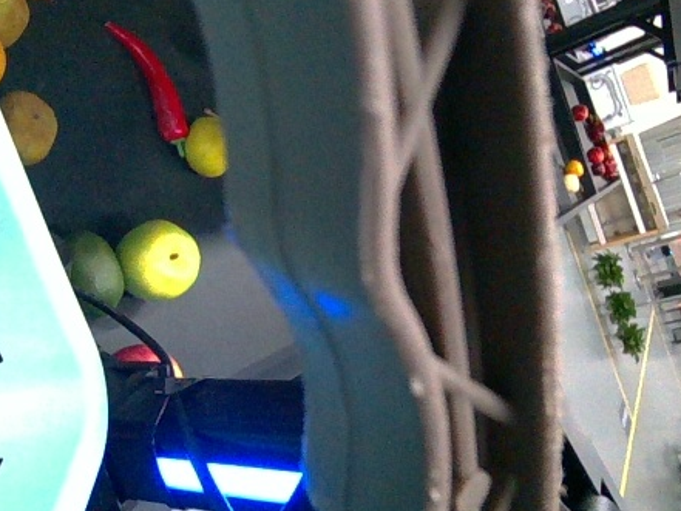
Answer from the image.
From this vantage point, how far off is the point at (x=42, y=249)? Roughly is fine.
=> From the lens, the point at (x=42, y=249) is about 212 mm away.
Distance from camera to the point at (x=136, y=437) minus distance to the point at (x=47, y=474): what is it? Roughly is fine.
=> The range offset of the point at (x=136, y=437) beyond the point at (x=47, y=474) is 102 mm.
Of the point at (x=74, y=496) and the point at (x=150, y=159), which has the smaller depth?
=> The point at (x=74, y=496) and the point at (x=150, y=159) differ in depth, and the closer of them is the point at (x=74, y=496).
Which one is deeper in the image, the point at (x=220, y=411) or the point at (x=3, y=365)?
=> Of the point at (x=3, y=365) and the point at (x=220, y=411), the one sitting further away is the point at (x=220, y=411).
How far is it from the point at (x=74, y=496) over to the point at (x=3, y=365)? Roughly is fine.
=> Straight-line distance, the point at (x=74, y=496) to the point at (x=3, y=365): 56 mm.
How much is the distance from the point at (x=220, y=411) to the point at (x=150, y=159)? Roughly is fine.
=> A straight line from the point at (x=220, y=411) to the point at (x=150, y=159) would be 427 mm long.
